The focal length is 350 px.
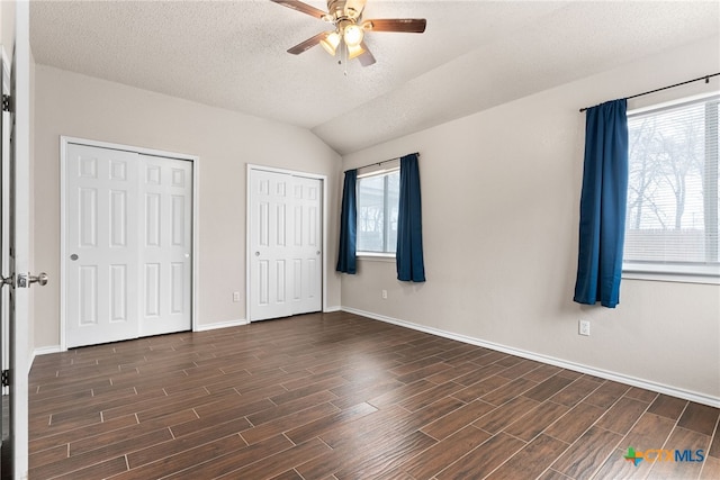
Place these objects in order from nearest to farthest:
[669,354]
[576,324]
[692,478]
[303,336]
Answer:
[692,478]
[669,354]
[576,324]
[303,336]

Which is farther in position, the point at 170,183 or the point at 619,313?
the point at 170,183

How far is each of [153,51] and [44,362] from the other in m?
2.93

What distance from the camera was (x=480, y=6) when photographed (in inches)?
97.6

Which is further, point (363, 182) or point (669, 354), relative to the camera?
point (363, 182)

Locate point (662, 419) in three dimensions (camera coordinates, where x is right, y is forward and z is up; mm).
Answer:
(1886, 2197, -1124)

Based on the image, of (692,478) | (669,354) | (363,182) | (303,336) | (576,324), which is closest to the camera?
(692,478)

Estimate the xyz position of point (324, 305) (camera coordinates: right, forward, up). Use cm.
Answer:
(-55, 543, -101)

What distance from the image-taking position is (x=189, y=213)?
13.8 feet

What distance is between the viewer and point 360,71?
11.4ft

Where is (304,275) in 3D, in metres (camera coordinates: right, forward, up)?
(-0.83, 5.24, -0.54)

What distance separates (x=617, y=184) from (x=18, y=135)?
3619 mm

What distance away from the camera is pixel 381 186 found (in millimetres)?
5074

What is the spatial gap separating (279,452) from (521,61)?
339cm

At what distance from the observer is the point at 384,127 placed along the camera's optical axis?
4.53m

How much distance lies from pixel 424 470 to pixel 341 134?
13.9 ft

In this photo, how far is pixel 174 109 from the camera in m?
4.07

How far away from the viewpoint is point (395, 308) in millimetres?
4707

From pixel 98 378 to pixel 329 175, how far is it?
374 centimetres

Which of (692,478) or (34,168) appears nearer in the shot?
(692,478)

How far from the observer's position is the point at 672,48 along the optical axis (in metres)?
2.55

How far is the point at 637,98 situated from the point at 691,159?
0.60 meters

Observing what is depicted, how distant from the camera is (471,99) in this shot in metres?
3.62
